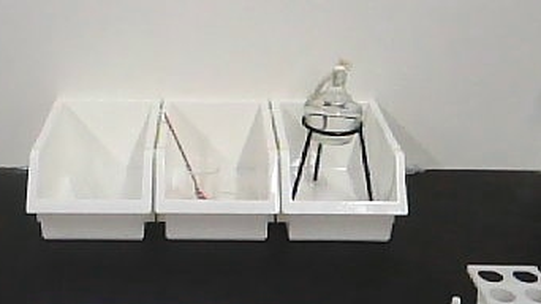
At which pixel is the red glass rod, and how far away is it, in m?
(187, 160), 1.144 m
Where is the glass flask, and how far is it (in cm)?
(334, 111), 101.8 cm
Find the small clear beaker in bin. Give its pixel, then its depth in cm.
(190, 181), 111.4 cm
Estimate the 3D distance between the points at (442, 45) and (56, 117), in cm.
56.1
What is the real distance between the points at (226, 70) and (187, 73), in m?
0.057
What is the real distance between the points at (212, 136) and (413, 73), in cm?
30.3
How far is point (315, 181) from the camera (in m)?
1.136
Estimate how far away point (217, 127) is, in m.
1.146
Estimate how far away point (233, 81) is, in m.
1.130
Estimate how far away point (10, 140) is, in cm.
116.6
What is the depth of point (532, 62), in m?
1.122
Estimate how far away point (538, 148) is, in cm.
117.4
